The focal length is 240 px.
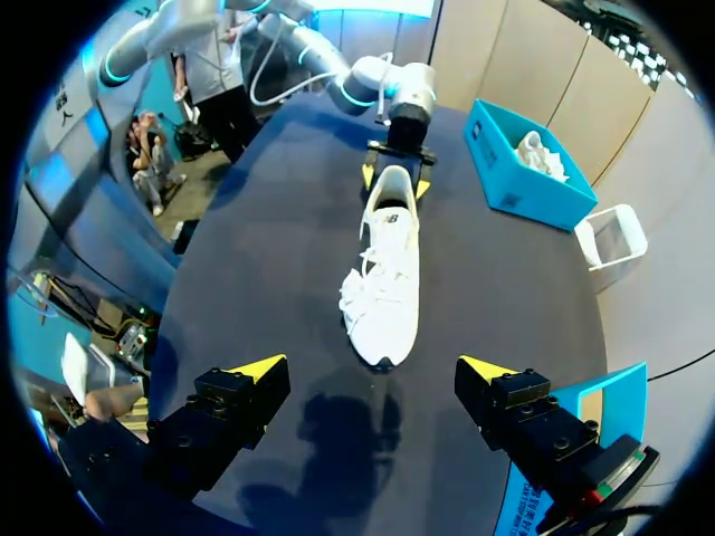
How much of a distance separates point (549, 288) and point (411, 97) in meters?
0.496

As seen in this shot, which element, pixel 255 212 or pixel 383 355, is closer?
pixel 383 355

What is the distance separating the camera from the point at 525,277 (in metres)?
0.409

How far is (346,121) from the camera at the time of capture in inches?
23.95

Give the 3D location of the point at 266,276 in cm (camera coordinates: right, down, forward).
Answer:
(-17.8, 0.3, 36.4)

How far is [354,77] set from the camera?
0.386 m

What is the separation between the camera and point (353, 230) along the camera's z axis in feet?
1.373

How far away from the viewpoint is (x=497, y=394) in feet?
0.229

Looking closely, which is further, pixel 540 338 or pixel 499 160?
pixel 499 160

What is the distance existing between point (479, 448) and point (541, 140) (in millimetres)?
905

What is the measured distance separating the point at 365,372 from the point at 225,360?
220mm

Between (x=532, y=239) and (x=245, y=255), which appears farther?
(x=532, y=239)

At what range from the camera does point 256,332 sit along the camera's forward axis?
1.054 feet

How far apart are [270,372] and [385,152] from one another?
431mm

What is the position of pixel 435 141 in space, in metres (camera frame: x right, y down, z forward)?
(0.180, -0.390, 0.593)

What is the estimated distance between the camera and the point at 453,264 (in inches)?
15.94

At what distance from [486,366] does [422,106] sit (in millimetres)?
485

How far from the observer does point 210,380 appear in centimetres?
6.6

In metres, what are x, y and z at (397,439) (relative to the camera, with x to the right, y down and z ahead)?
(0.033, 0.231, 0.270)

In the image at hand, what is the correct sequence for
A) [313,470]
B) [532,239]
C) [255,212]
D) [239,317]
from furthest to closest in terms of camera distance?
1. [532,239]
2. [255,212]
3. [239,317]
4. [313,470]

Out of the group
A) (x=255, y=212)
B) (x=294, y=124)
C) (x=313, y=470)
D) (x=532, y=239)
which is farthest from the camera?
(x=294, y=124)

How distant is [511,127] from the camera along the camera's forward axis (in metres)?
0.579

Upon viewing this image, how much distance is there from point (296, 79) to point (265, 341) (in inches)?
91.18
